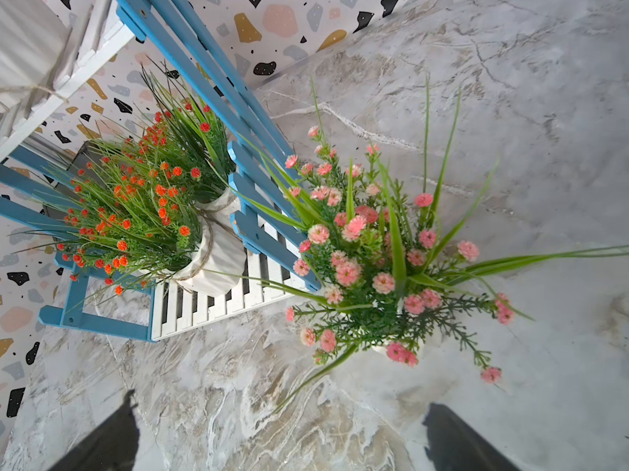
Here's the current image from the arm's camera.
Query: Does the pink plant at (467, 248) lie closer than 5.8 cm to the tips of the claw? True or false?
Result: False
